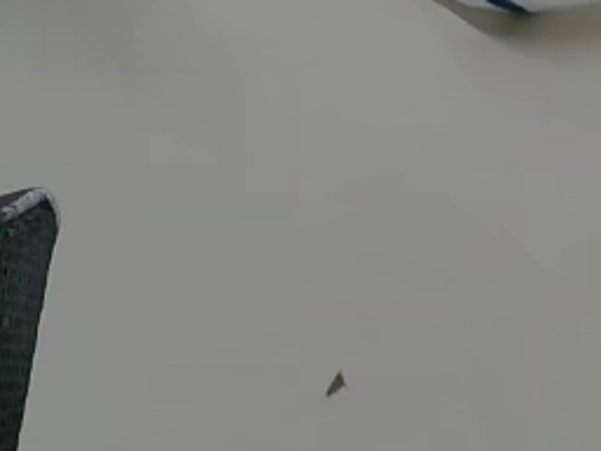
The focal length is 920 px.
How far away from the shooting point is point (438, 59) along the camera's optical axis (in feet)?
0.98

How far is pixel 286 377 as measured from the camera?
0.21 m

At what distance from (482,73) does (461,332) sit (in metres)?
0.10

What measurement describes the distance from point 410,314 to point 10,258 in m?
0.15

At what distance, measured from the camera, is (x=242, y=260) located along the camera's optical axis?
0.768 feet

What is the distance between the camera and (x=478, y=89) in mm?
293

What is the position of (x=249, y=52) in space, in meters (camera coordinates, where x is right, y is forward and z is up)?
(-0.017, 0.289, 0.055)

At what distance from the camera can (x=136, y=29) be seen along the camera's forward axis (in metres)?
0.29

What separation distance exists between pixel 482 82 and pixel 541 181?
0.143 ft

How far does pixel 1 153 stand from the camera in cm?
24.8

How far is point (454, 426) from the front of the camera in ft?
0.69

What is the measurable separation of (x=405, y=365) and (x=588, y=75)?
13.9 cm

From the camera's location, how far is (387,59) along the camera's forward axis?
0.973 feet

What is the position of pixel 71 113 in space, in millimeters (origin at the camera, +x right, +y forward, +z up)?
(-67, 262, 33)

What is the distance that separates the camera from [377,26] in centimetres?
30.8

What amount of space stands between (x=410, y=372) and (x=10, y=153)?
12.2cm

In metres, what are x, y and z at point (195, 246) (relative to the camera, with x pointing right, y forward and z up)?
(-0.027, 0.235, -0.005)
